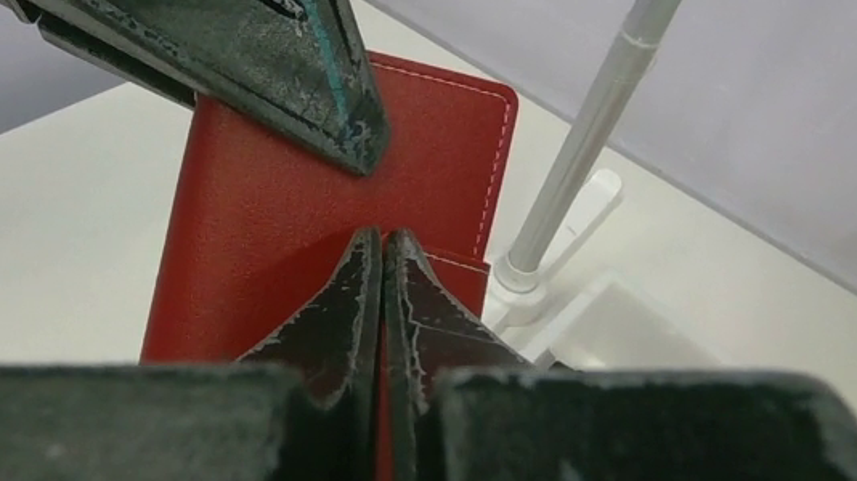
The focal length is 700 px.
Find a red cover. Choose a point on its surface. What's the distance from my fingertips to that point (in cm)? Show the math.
Where the fingertips would meet: pixel (383, 241), depth ~ 15.0 cm
Red cover: pixel (268, 207), depth ~ 14.9 cm
Ahead = object depth - fingertip depth = 14.9 - 15.0 = -0.1 cm
Right of the fingertips ~ -2.5 cm
Down from the fingertips ~ -0.7 cm
Distance = sqrt(ahead**2 + right**2 + down**2) = sqrt((-0.1)**2 + (-2.5)**2 + (-0.7)**2) = 2.6 cm
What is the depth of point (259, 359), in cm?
8.4
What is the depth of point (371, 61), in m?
0.155
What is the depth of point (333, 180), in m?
0.152
